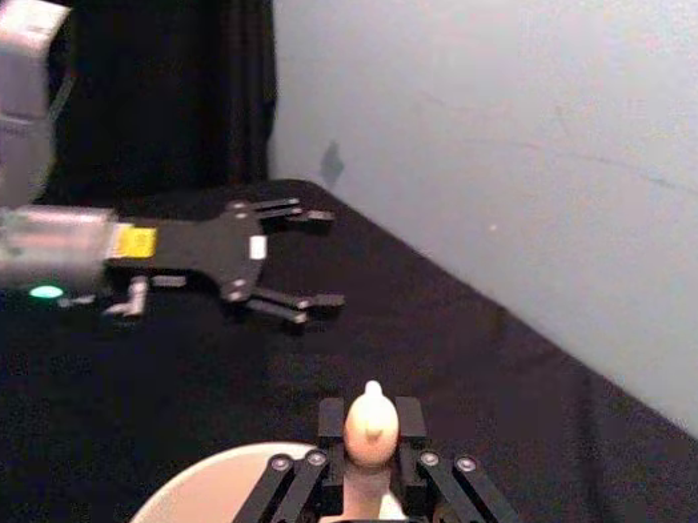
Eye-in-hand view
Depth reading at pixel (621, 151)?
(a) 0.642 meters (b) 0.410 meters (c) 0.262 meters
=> b
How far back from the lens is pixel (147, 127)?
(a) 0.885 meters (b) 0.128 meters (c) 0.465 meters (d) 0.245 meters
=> a
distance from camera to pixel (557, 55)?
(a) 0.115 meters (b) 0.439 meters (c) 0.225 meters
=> b
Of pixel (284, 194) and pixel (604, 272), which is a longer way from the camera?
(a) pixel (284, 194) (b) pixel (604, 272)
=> a
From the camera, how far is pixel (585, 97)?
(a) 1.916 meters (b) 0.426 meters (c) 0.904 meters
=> b
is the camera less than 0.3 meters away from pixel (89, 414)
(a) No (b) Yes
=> a
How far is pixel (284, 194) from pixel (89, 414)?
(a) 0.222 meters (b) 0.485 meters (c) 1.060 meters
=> b
